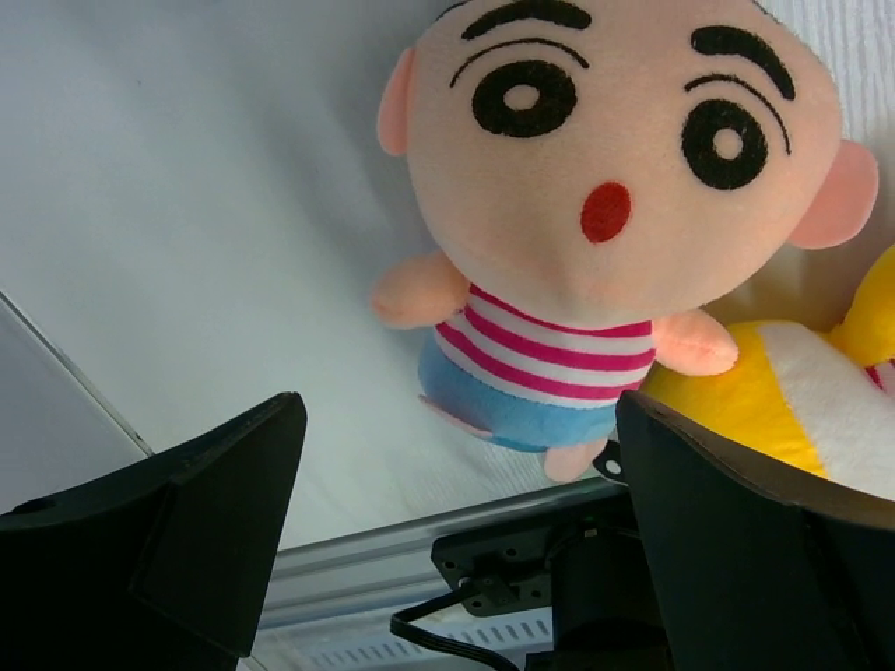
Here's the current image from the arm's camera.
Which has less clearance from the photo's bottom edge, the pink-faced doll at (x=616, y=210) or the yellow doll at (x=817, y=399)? The yellow doll.
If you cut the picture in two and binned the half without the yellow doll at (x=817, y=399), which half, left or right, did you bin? Left.
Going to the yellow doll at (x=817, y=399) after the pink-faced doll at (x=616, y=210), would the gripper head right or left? Right.
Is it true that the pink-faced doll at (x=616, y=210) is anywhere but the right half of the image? No.
